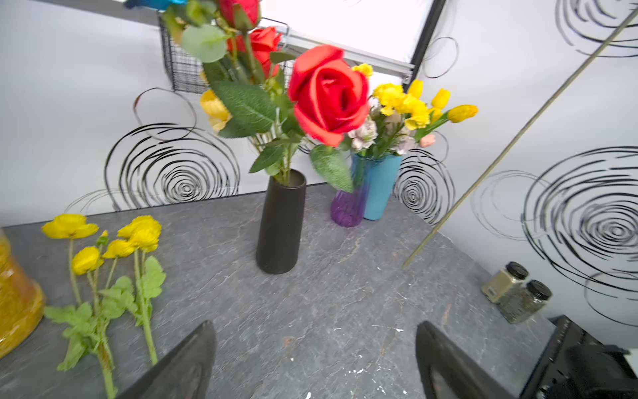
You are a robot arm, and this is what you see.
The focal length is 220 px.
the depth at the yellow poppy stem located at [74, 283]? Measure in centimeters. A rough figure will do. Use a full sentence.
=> The distance from the camera to the yellow poppy stem located at [74, 283] is 38 cm.
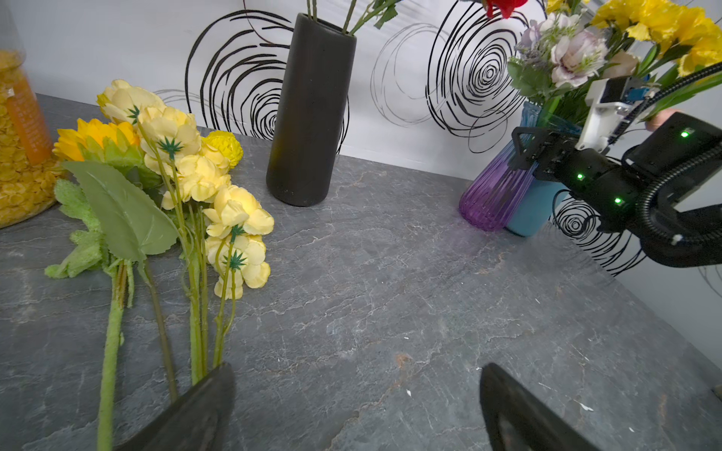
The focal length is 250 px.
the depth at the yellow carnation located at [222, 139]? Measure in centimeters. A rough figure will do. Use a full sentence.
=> The distance from the camera to the yellow carnation located at [222, 139] is 36 cm.
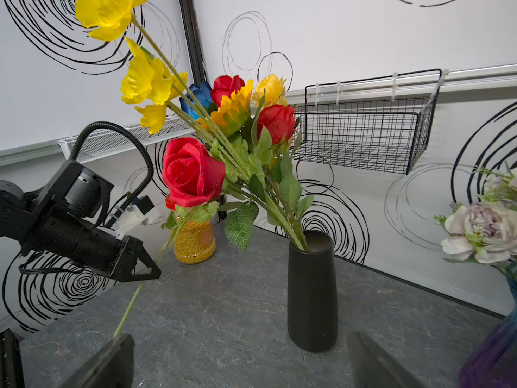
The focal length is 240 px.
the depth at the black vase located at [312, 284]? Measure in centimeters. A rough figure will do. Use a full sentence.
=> The distance from the camera to the black vase located at [312, 284] is 39 cm.
